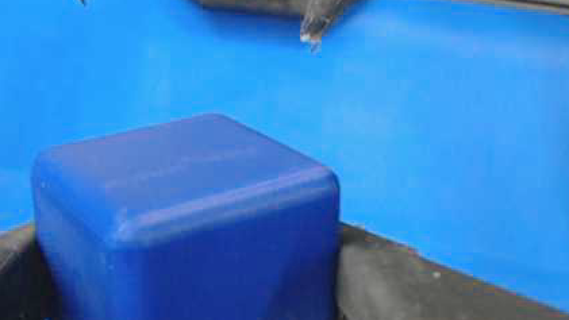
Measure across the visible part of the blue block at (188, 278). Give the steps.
True span ≈ 4.5 cm
Edges: (60, 296), (336, 259)
Span in the image = √((336 - 60)² + (296 - 259)²) = 278 px
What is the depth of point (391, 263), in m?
0.120
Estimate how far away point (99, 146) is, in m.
0.146
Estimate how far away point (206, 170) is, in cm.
13.5
